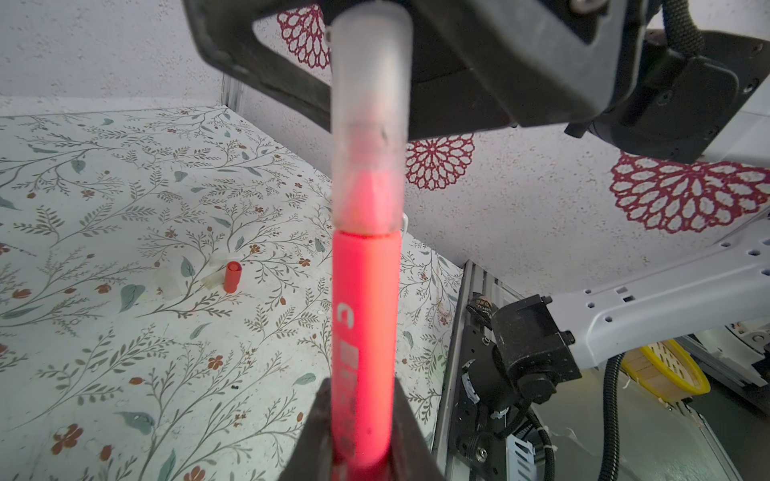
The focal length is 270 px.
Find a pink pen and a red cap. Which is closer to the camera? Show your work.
Pink pen: at (365, 386), depth ≈ 5.9 cm
Red cap: at (234, 269), depth ≈ 32.0 cm
Comparison: 5.9 < 32.0
Answer: pink pen
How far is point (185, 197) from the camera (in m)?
0.418
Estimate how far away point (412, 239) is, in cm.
60.8
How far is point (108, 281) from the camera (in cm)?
28.8
